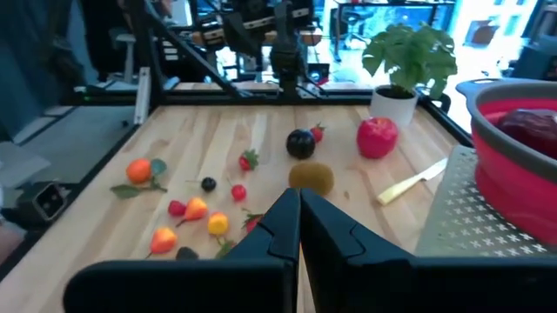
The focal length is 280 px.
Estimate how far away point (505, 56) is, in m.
3.606
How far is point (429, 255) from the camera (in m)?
0.206
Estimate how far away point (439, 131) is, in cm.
65.0
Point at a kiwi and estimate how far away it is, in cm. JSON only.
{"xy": [310, 175], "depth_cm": 44.3}
